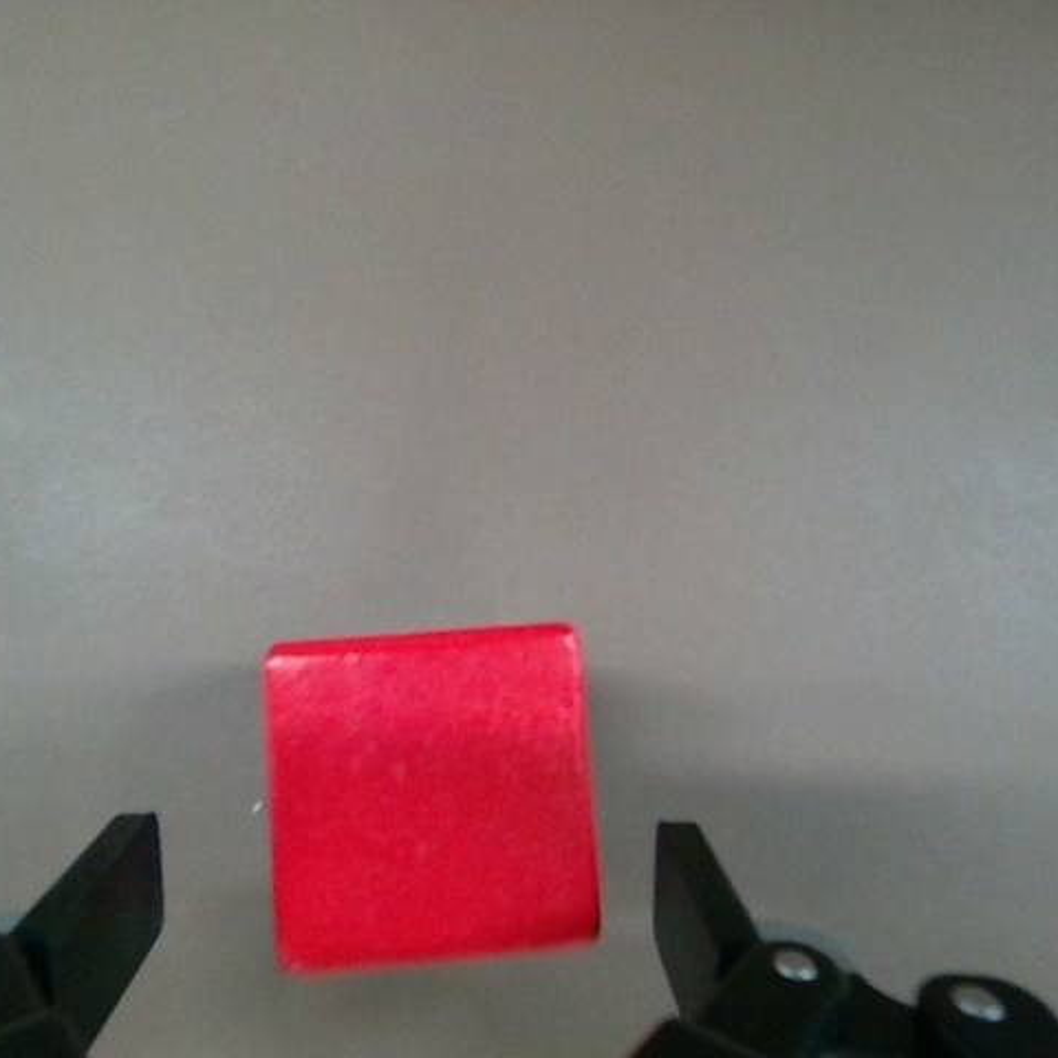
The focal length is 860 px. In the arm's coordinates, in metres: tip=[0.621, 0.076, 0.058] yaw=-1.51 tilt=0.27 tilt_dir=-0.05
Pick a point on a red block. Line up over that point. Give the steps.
Red block: at (430, 794)
Spot straight below the gripper: (416, 842)
Error right in the image ≈ 0.003 m
Error up in the image ≈ 0.014 m
Image right, in the arm's axes = (cos(yaw), sin(yaw)) = (cos(-1.51), sin(-1.51)) = (0.061, -0.998)
Image up, in the arm's axes = (-sin(yaw), cos(yaw)) = (0.998, 0.061)
Move = error right × image right + error up × image up = 0.003 × (0.061, -0.998) + 0.014 × (0.998, 0.061) = (0.014, -0.002) m
Goal = tip + move = (0.621, 0.076) + (0.014, -0.002) = (0.635, 0.074) m
Length of the move = √(0.014² + (-0.002)²) = 0.014 m
Already lined up (within 0.02 m)? 0.014 < 0.02, so yes
